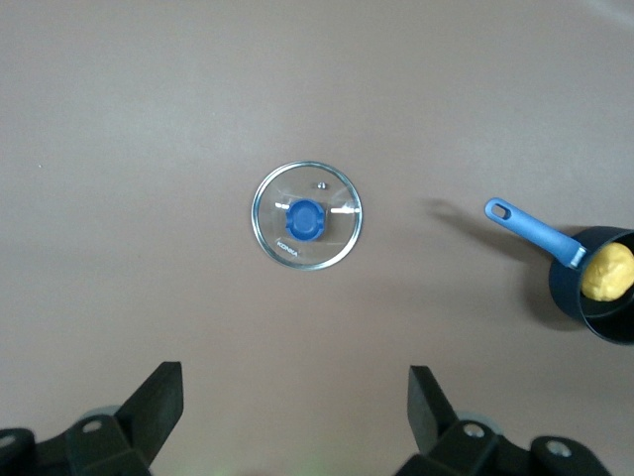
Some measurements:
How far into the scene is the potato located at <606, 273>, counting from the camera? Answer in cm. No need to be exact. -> approximately 57 cm
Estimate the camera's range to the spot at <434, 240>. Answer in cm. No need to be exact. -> approximately 61 cm
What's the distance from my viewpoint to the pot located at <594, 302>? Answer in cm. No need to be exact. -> approximately 62 cm
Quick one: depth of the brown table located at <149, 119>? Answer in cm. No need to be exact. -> approximately 58 cm
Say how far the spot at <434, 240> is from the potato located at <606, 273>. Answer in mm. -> approximately 257 mm
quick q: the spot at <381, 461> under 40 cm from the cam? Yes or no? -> no
